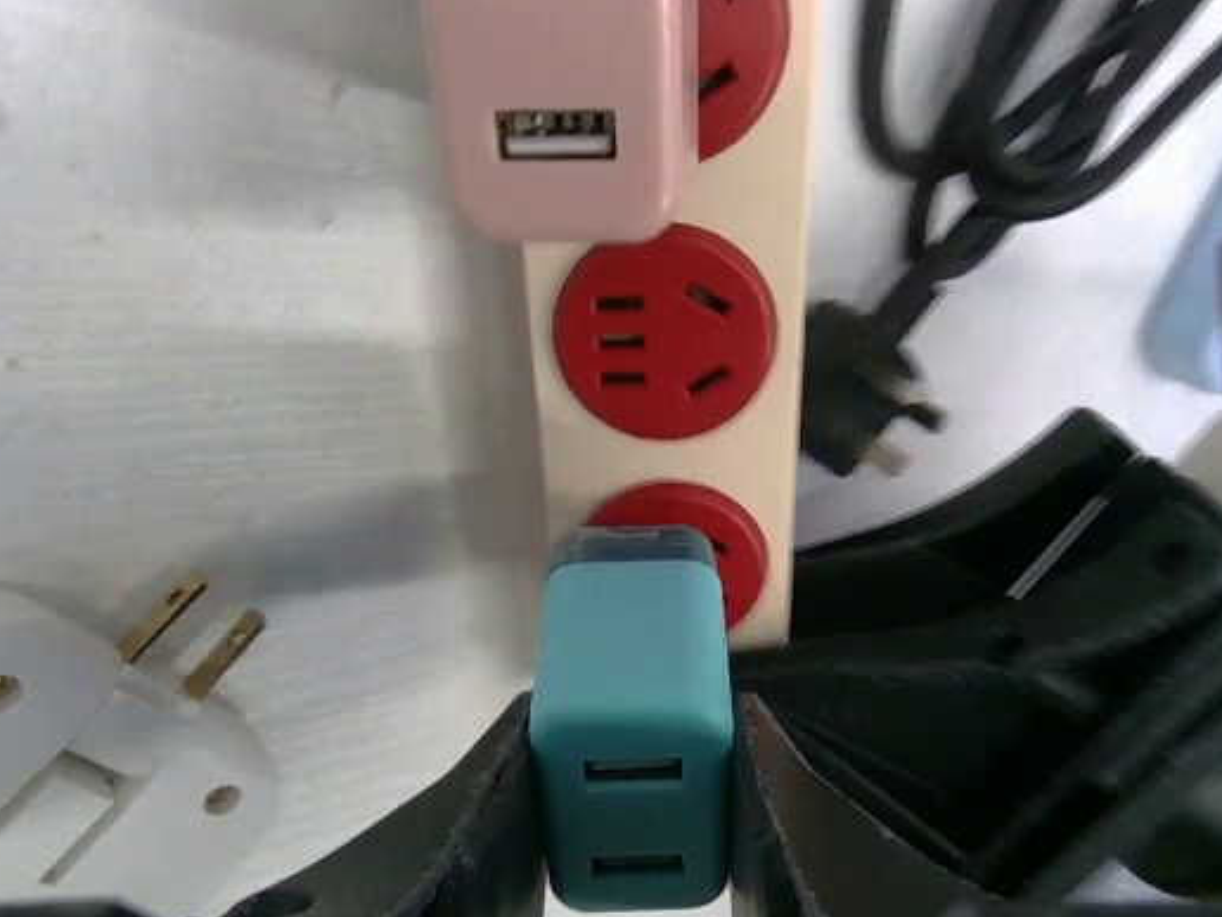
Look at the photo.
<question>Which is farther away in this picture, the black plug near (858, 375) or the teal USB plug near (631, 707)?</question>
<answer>The black plug is further away.</answer>
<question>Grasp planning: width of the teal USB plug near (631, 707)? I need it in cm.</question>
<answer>I'd say 2.6 cm.</answer>
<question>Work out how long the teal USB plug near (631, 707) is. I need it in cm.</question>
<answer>5.7 cm.</answer>
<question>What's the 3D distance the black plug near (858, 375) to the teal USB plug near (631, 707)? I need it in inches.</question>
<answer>It's about 5.0 in.</answer>
